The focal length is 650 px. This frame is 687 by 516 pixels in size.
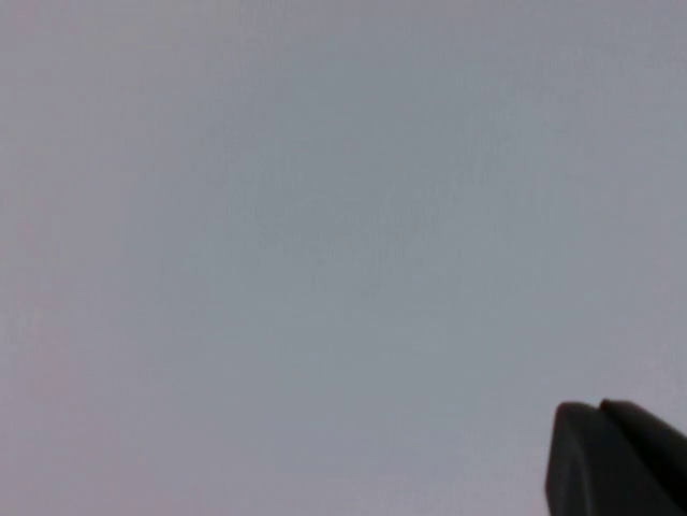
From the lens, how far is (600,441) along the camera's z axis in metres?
0.099

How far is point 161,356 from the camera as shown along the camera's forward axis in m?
0.467

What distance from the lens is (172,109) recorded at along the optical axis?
44.4cm

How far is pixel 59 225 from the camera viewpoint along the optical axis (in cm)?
46.2

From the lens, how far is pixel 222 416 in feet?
1.528

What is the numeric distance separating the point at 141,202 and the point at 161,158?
35 millimetres

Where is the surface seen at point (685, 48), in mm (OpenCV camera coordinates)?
(214, -139, 408)

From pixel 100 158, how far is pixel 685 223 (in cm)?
39.3

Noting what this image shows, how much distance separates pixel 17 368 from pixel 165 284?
0.120 m

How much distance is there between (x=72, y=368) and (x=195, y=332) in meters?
0.092

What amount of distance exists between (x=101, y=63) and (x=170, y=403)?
0.242 meters

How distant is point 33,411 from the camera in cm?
46.8

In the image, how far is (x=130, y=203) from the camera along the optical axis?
46.1cm

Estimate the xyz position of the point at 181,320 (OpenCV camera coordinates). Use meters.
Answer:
(-0.114, 0.035, 0.464)

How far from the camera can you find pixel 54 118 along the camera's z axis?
0.461 metres

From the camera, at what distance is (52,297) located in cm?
46.3

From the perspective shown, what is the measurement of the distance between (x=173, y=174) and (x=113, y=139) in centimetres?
5.1

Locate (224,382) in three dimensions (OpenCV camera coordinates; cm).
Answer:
(-8.3, 7.8, 46.4)
